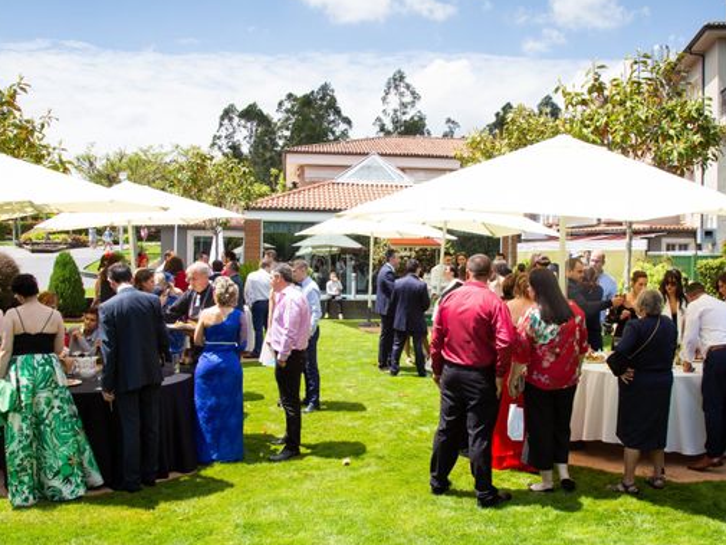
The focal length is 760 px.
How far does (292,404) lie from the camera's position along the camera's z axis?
7.54 m

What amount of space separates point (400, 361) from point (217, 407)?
6.88 m

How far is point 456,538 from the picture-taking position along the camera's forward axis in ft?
18.0

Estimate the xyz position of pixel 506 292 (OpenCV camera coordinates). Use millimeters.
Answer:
(1406, 197, 7479)

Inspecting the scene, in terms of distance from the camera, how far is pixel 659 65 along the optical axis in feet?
60.9

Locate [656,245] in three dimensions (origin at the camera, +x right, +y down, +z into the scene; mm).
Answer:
(12309, -1148, 32099)

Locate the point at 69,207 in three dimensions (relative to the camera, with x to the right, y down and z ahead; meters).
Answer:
(-3.51, -0.77, 9.09)

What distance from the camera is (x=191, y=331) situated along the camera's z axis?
8329 mm

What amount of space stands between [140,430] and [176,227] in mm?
33150

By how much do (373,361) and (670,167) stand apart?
9784 millimetres

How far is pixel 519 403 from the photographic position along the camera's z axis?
7072mm

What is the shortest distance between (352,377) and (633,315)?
5.37 m

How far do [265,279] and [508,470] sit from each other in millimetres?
6946

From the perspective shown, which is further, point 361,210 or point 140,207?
point 140,207

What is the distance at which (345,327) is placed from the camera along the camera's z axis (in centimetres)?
1989

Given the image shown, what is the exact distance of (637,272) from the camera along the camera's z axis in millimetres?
8389

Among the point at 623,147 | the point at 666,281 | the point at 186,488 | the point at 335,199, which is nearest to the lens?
the point at 186,488

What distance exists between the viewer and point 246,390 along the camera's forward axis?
431 inches

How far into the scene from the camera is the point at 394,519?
230 inches

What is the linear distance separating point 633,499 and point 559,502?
631 mm

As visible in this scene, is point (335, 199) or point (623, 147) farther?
point (335, 199)

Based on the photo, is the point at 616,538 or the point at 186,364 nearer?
the point at 616,538

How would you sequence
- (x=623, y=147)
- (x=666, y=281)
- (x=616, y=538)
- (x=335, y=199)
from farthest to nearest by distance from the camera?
1. (x=335, y=199)
2. (x=623, y=147)
3. (x=666, y=281)
4. (x=616, y=538)
